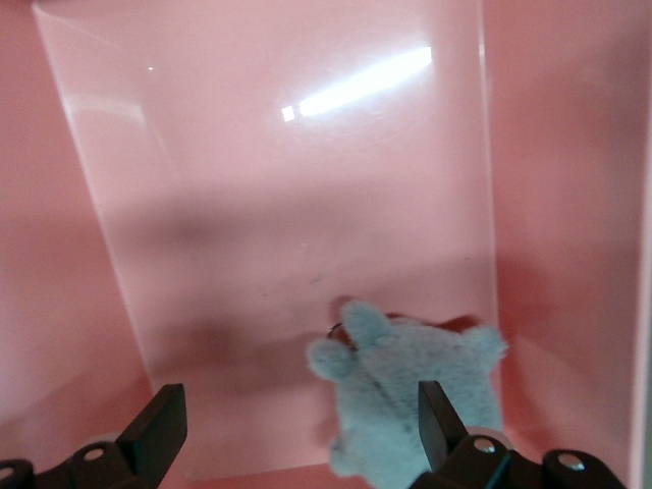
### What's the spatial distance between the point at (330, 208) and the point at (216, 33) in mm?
104 mm

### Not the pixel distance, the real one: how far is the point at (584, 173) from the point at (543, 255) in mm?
47 mm

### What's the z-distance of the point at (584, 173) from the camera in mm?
146 mm

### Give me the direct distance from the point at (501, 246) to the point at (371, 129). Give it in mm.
96 mm

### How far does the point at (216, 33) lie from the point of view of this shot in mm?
193 mm

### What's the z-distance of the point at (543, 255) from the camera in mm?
181 mm

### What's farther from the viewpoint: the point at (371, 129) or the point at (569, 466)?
the point at (371, 129)

